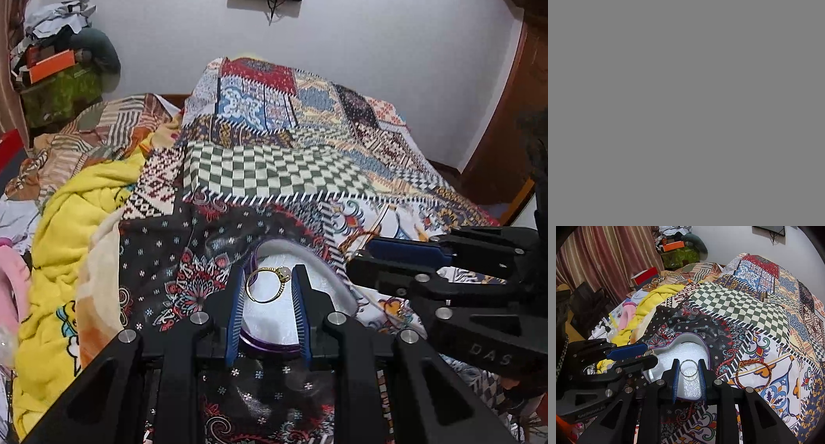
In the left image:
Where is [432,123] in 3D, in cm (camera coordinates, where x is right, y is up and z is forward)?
(133.5, 81.2, 156.1)

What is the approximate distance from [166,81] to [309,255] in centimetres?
158.2

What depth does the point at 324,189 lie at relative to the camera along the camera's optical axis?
0.296 m

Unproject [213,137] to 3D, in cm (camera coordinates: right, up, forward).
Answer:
(-12.4, 17.1, 45.7)

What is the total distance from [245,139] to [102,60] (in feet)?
4.390

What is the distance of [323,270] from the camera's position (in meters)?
0.209

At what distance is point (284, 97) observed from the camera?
0.644 m

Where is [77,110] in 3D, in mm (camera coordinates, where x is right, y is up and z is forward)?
(-916, 510, 749)

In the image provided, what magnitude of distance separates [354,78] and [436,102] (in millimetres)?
768

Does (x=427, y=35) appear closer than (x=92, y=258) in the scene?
No

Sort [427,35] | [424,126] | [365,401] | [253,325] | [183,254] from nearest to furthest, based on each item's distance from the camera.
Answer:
1. [365,401]
2. [253,325]
3. [183,254]
4. [427,35]
5. [424,126]

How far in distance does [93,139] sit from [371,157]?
2.891 feet

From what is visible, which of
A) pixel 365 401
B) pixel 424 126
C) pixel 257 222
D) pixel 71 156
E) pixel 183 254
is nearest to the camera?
pixel 365 401

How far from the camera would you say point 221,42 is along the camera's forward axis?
3.657 ft

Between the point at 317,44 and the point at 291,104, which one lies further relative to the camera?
the point at 317,44

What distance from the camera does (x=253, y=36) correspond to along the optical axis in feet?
3.630

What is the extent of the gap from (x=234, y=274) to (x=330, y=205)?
0.201m

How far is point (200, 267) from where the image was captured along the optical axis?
209 millimetres

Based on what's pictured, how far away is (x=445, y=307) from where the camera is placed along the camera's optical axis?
0.076m

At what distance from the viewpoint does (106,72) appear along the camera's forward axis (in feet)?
3.545

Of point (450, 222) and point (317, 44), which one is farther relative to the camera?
point (317, 44)

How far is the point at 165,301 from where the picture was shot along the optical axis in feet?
0.625

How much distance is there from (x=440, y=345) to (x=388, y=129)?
0.818 meters
